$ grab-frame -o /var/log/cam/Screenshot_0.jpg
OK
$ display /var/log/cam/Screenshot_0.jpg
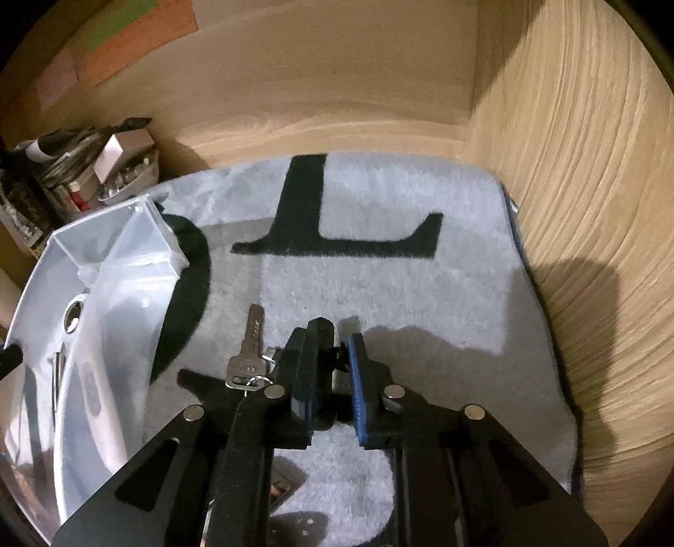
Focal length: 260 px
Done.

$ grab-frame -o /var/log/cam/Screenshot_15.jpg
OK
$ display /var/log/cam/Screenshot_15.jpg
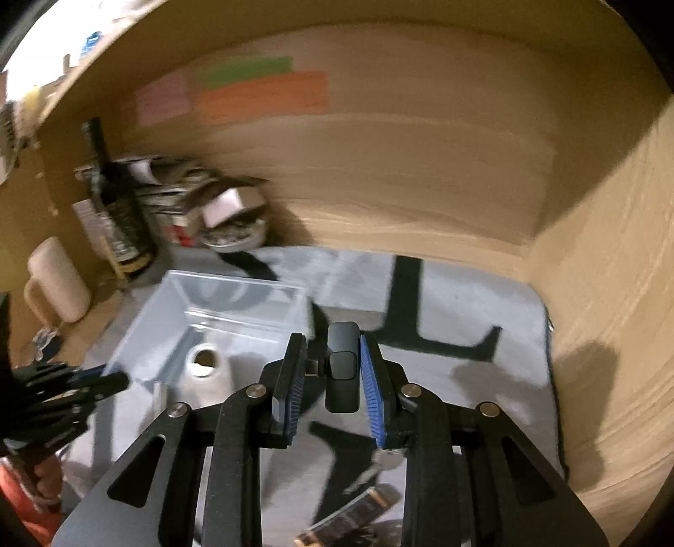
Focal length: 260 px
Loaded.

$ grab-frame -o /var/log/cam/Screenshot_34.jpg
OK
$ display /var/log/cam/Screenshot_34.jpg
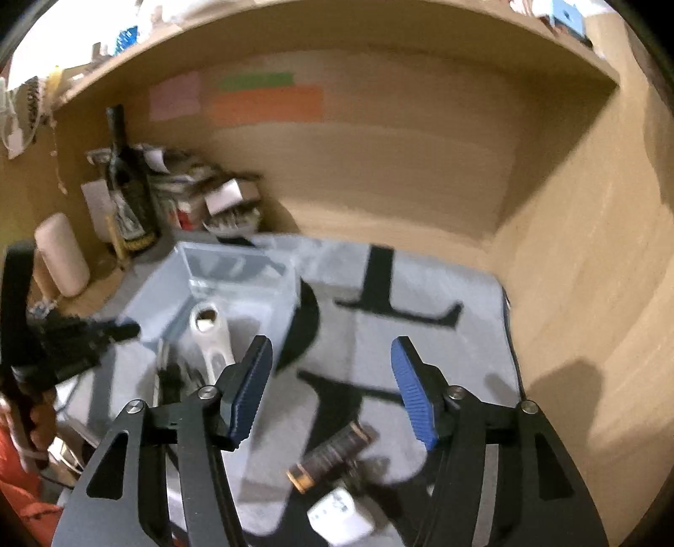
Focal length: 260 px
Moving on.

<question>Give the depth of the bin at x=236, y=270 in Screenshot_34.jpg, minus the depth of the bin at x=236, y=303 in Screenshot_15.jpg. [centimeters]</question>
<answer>4.4</answer>
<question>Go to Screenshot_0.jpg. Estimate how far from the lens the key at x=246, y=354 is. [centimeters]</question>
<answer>15.4</answer>
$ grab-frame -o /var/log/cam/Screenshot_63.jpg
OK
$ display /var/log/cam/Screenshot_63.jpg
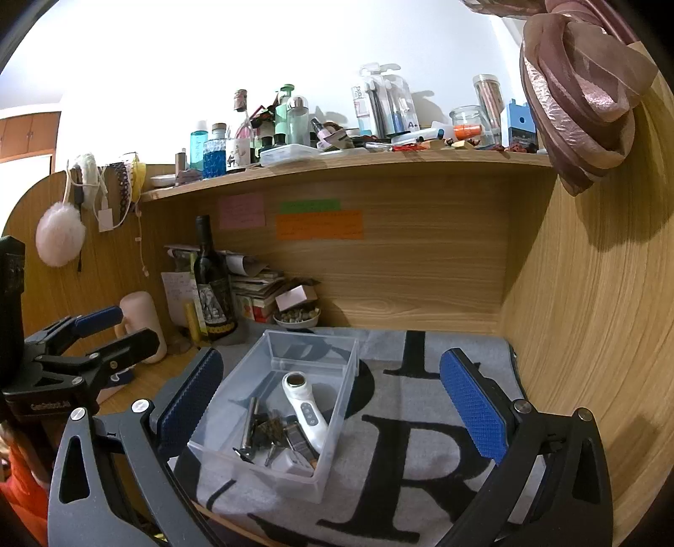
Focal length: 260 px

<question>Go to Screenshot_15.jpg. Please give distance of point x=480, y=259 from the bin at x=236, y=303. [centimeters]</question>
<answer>36.0</answer>
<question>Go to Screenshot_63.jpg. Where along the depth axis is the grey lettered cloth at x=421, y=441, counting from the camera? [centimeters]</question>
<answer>27.4</answer>
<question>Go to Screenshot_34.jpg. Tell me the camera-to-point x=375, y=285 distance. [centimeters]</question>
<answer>36.6</answer>
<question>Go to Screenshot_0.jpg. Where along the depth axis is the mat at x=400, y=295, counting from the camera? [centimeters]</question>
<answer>17.0</answer>
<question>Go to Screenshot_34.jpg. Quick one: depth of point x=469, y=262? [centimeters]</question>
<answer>44.3</answer>
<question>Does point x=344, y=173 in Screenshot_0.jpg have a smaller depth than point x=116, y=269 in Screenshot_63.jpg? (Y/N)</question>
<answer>Y</answer>
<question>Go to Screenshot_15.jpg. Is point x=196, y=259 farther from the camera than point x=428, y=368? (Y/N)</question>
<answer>Y</answer>
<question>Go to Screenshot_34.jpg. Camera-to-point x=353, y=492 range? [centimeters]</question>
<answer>16.1</answer>
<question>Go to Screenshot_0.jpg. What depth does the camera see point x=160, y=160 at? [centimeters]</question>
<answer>30.8</answer>
